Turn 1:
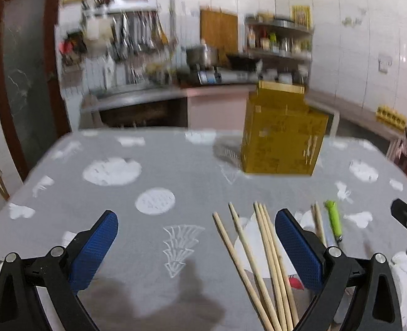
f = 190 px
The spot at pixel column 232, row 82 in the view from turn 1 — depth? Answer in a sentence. The photo places the spot at pixel column 232, row 82 in the view from turn 1 at a depth of 1271 millimeters.
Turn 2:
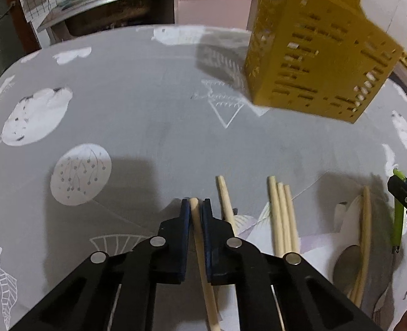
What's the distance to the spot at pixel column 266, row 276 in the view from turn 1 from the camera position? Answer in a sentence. In camera coordinates, the spot at pixel column 266, row 276 in the view from turn 1 has a depth of 189 millimeters.
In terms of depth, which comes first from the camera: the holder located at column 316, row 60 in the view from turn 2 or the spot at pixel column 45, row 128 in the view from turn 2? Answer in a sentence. Of the holder located at column 316, row 60 in the view from turn 2 and the spot at pixel column 45, row 128 in the view from turn 2, the lower depth value goes to the holder located at column 316, row 60 in the view from turn 2.
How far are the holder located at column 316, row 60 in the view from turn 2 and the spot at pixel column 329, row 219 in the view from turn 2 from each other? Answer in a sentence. The holder located at column 316, row 60 in the view from turn 2 and the spot at pixel column 329, row 219 in the view from turn 2 are 138 millimeters apart.
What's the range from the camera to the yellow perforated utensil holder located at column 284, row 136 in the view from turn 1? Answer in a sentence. From where the picture was taken, the yellow perforated utensil holder located at column 284, row 136 in the view from turn 1 is about 321 millimeters away.
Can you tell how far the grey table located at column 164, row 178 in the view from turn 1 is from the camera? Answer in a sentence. From where the picture was taken, the grey table located at column 164, row 178 in the view from turn 1 is about 342 millimeters away.
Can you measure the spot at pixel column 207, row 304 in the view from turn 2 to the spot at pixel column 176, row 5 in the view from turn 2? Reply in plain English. Straight-line distance, the spot at pixel column 207, row 304 in the view from turn 2 to the spot at pixel column 176, row 5 in the view from turn 2: 1026 millimeters.
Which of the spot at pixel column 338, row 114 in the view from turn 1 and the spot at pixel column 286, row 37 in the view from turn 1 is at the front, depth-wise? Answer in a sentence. Between the spot at pixel column 338, row 114 in the view from turn 1 and the spot at pixel column 286, row 37 in the view from turn 1, the one more in the foreground is the spot at pixel column 338, row 114 in the view from turn 1.
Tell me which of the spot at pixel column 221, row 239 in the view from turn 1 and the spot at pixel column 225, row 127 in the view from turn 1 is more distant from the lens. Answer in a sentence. From the camera's viewpoint, the farther of the spot at pixel column 221, row 239 in the view from turn 1 and the spot at pixel column 225, row 127 in the view from turn 1 is the spot at pixel column 225, row 127 in the view from turn 1.
